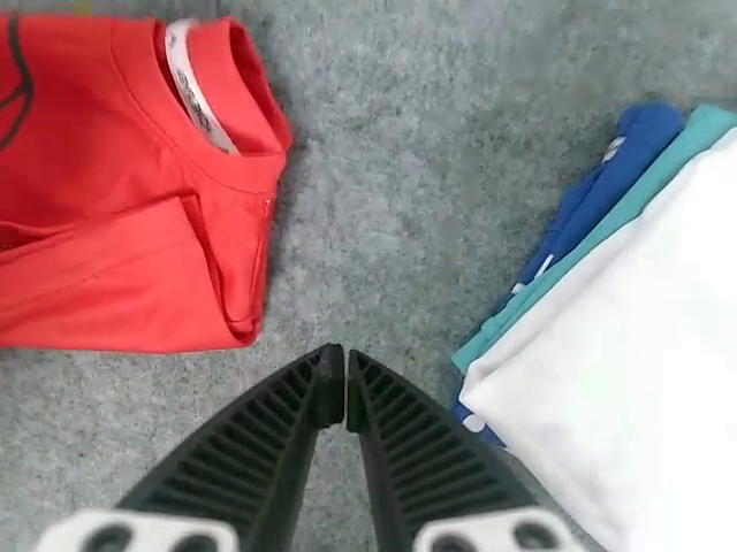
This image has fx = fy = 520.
How far from the surface at <38, 421> is the surface at <160, 426> (m)? about 0.056 m
Find the distance between the surface at <195, 321> and the surface at <605, 176>. Give it in m. about 0.189 m
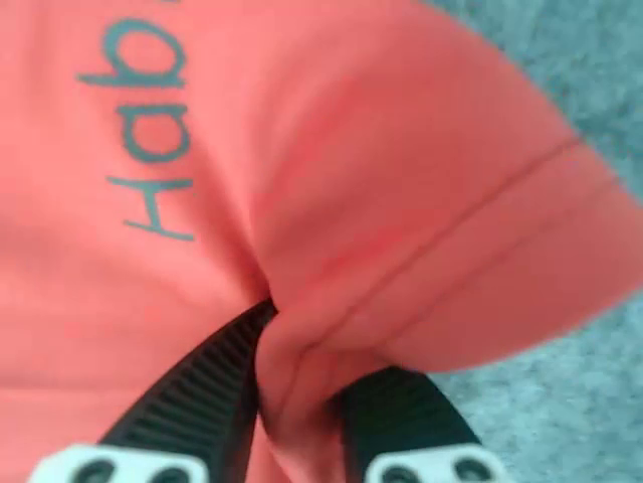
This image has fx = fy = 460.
How far from the surface at <420, 414> is the surface at <168, 403> (m)? about 0.049 m
Find the distance between the surface at <471, 364> and the surface at <406, 153>. Give it in m. about 0.064 m
